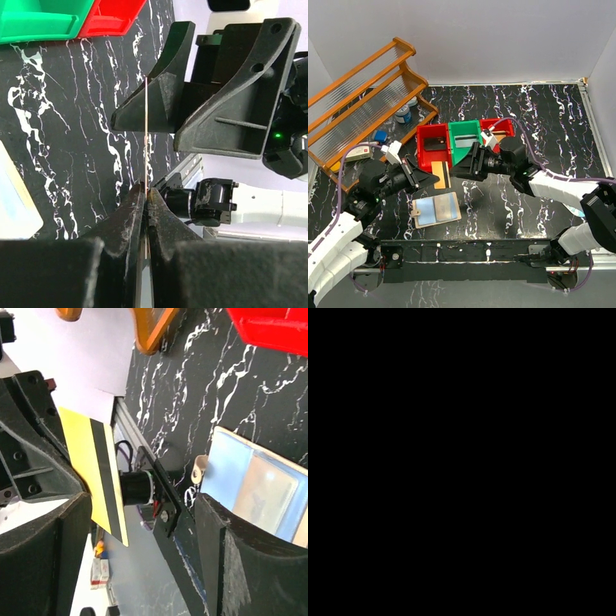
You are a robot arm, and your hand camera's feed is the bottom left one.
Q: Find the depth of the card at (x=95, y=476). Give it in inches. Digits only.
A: 6.7
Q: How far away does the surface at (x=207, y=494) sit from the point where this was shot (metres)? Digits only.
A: 0.137
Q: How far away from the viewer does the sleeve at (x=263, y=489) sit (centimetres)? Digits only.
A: 26.1
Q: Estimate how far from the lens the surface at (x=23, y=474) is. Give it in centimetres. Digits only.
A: 21.9
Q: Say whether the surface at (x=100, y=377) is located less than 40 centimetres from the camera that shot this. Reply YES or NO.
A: NO
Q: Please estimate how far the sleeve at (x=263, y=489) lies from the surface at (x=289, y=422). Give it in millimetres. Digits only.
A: 65
